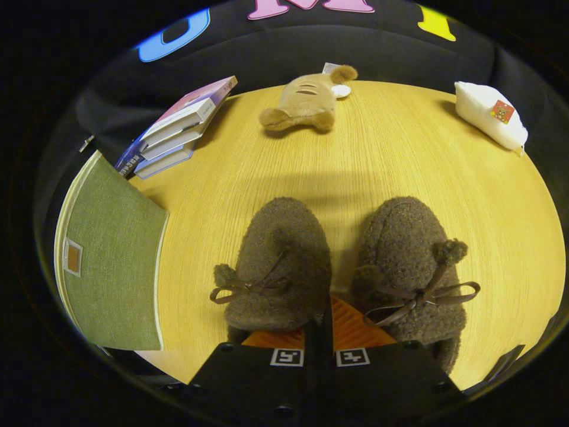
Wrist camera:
**Question:** What is the depth value of the wooden table seen at [387, 160]?
**Answer:** about 228 millimetres

**Question:** Depth of pixel [416, 131] from the viewer?
**Answer:** about 243 millimetres

**Question:** What's the distance from my viewpoint to pixel [360, 231]?
**Answer:** about 191 millimetres

**Question:** What's the range from the camera to pixel [401, 111]?
**Answer:** about 280 millimetres

**Question:** Does the gap between the lens and pixel [456, 133] exceed 470 millimetres?
**Answer:** no

**Question:** Could you estimate how far pixel [479, 198] is from the camera?
**Answer:** about 157 millimetres

